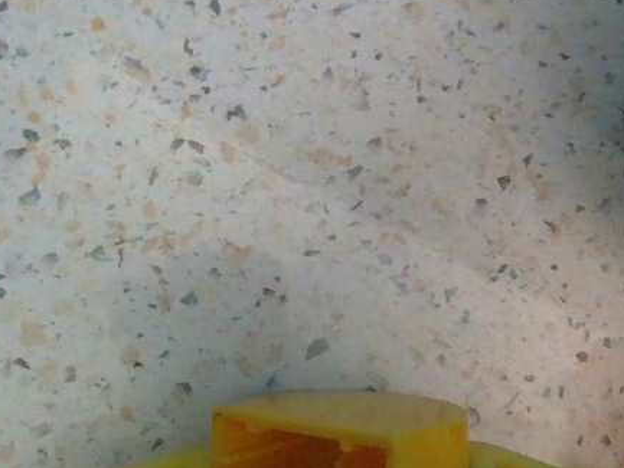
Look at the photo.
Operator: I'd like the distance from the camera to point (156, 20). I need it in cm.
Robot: It's about 10.1 cm away.
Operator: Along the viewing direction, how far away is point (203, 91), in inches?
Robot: About 4.0 in.
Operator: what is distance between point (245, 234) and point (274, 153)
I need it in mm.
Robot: Somewhere around 16 mm.
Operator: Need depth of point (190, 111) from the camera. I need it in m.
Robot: The camera is 0.100 m from point (190, 111).
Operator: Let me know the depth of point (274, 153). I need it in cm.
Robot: The camera is 10.2 cm from point (274, 153).
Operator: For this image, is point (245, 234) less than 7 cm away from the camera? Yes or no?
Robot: No
